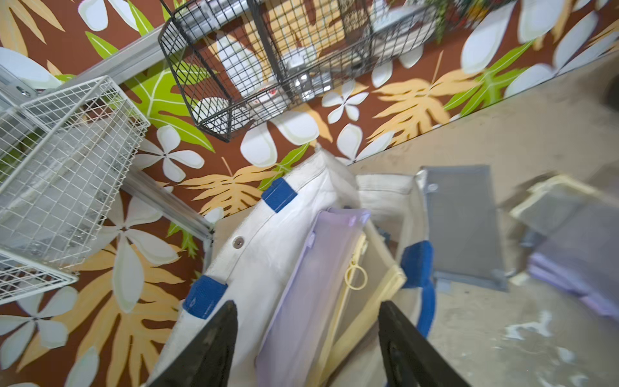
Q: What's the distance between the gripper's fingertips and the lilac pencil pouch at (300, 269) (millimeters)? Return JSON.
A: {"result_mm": 214}
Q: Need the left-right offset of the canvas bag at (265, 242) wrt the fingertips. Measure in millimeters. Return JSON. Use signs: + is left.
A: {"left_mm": 60}
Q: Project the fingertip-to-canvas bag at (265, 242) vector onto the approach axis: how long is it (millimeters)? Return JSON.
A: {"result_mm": 180}
